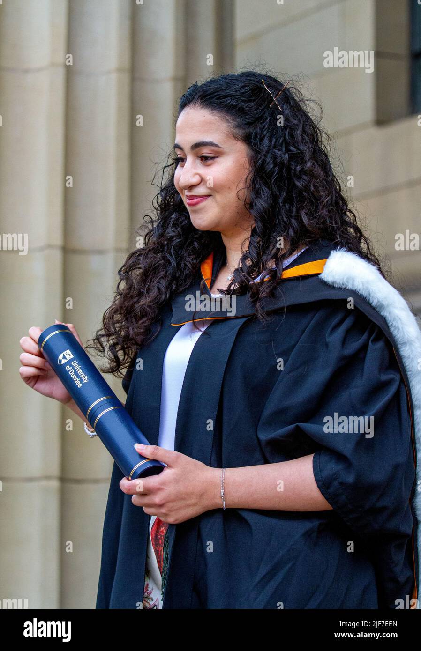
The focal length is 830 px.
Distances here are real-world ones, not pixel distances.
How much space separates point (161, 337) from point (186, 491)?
597 millimetres

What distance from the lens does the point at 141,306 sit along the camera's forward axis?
2.81 metres

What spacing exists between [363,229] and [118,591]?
7.33 feet

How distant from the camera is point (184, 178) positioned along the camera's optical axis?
2586 millimetres

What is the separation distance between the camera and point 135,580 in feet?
8.34

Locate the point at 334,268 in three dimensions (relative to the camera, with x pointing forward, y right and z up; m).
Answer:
(2.44, 0.36, 0.17)

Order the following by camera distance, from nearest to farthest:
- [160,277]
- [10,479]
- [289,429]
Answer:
1. [289,429]
2. [160,277]
3. [10,479]

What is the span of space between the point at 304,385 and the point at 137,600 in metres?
0.83

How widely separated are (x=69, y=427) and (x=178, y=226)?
154 cm

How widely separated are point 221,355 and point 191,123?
76cm

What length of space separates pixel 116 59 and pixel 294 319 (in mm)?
2507

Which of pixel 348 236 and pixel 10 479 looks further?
pixel 10 479

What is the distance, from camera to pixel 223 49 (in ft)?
16.2

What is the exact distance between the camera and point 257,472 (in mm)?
2316

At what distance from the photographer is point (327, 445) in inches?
88.4

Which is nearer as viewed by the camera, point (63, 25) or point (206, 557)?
point (206, 557)

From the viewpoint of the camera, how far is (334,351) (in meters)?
2.34

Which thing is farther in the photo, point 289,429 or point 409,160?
point 409,160

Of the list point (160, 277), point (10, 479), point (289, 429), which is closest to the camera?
point (289, 429)

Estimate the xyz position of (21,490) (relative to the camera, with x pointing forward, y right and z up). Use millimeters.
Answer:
(4121, -933, -817)

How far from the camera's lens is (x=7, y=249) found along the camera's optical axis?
4.27 metres

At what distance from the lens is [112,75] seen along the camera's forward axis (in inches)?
173

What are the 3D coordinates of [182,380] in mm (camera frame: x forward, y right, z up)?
(2588, -88, -170)
